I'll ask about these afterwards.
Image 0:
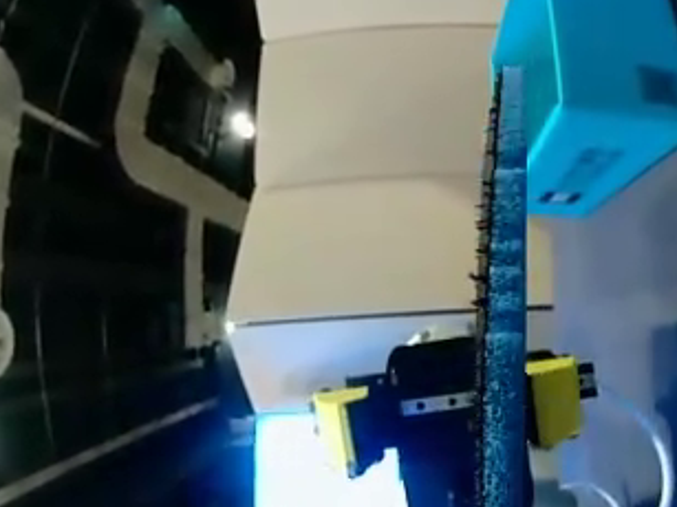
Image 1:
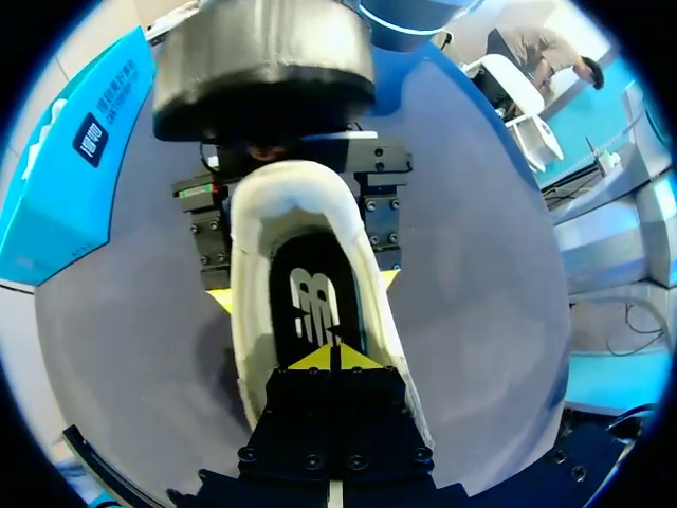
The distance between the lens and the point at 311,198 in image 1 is 0.07 metres.
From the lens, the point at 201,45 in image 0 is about 5.07 metres away.
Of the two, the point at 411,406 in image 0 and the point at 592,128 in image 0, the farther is the point at 592,128 in image 0.
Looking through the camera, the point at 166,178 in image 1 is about 0.17 metres away.
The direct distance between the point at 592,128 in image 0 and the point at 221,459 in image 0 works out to 5.97 metres.
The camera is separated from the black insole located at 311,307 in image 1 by 0.14 metres.
